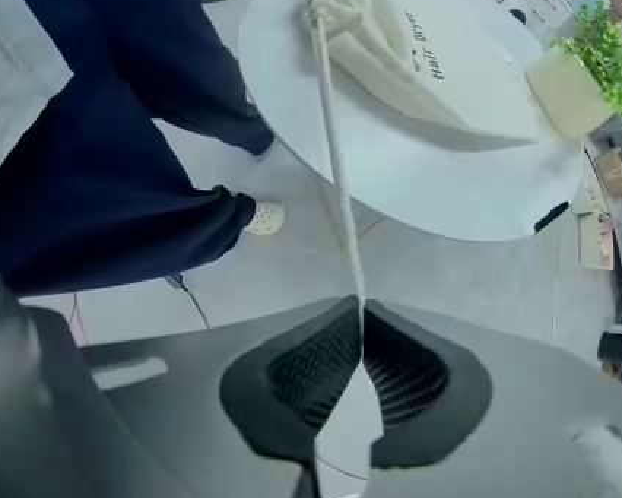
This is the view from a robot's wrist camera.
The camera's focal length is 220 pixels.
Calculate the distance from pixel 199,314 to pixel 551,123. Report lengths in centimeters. 106.4cm
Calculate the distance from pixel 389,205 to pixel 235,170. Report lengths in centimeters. 80.3cm
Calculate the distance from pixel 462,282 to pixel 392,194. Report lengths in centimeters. 87.0cm
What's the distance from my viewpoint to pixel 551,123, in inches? 5.2in
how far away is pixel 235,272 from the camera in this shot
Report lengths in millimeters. 816mm
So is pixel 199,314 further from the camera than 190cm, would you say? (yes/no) no
